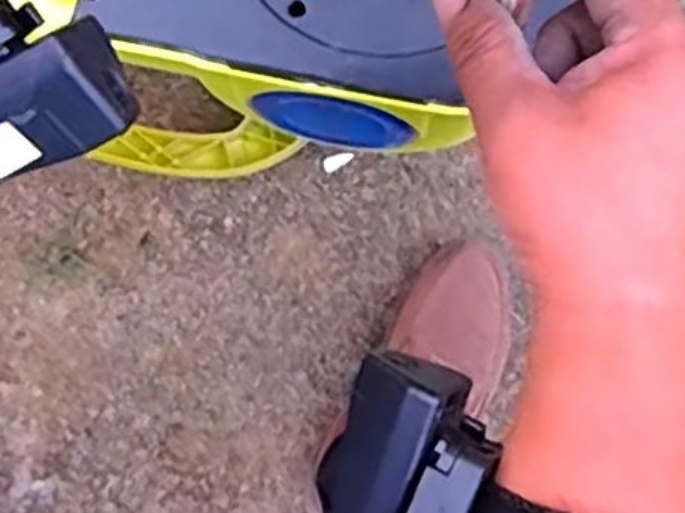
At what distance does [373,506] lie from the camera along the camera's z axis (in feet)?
0.877

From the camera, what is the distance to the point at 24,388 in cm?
80.2

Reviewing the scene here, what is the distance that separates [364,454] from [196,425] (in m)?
0.546

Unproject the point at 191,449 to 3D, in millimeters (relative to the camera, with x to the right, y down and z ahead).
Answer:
(-126, 159, 791)

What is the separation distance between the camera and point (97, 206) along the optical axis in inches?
32.44

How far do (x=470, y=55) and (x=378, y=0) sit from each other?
13.6 cm

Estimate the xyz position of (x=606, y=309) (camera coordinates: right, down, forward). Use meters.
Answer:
(0.073, 0.014, 0.246)

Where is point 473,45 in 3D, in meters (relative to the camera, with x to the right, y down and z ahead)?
(0.042, -0.068, 0.277)

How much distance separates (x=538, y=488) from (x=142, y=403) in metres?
0.598

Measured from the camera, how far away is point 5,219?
831mm

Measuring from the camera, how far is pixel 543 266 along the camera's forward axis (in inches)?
10.16

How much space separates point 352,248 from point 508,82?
0.540 meters

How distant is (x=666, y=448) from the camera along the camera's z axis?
241 millimetres

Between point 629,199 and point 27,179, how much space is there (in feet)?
2.298

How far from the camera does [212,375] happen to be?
0.802 m

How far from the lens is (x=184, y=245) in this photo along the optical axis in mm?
818

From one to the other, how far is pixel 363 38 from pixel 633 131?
0.171m

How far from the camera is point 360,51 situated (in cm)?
38.6
